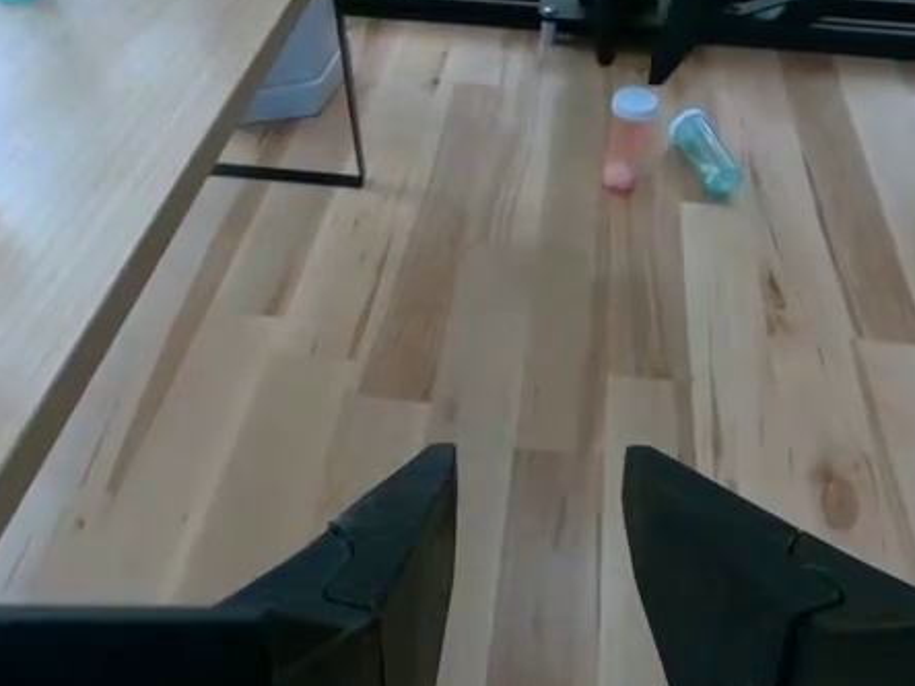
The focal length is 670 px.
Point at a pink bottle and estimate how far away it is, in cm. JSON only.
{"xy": [635, 106], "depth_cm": 39.0}
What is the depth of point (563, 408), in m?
0.336
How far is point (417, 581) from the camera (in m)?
0.070
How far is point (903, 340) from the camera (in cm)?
36.4
